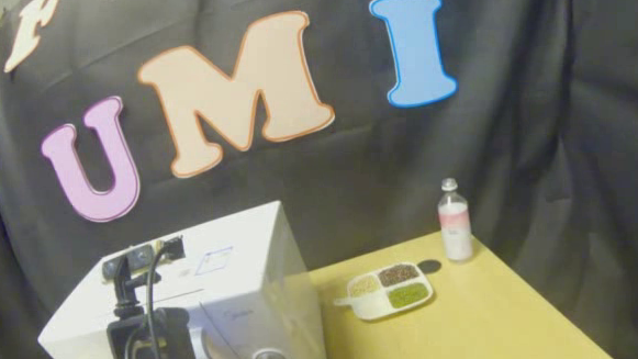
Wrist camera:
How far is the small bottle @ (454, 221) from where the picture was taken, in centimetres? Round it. 62 cm
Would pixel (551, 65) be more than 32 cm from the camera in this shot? yep
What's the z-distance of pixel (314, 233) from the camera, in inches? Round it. 31 in
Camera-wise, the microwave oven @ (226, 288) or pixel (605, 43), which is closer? the microwave oven @ (226, 288)
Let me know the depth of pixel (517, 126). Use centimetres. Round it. 73 cm
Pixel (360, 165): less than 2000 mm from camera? yep
